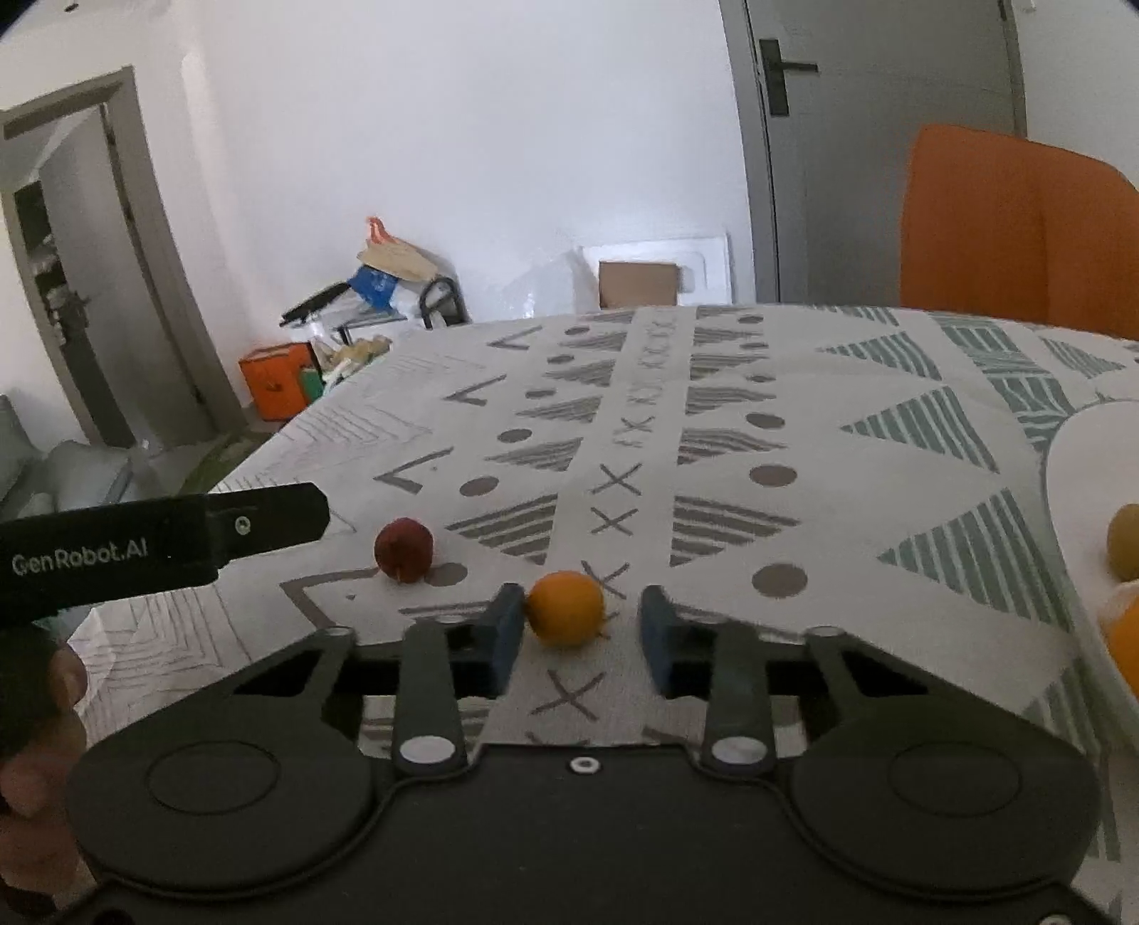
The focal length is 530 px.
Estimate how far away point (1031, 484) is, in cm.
17.2
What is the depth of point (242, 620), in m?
0.196
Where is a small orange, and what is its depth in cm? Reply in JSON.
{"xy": [563, 602], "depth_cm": 15.9}
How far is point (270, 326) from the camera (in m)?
2.141
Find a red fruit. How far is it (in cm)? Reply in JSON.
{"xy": [405, 544], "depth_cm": 19.5}
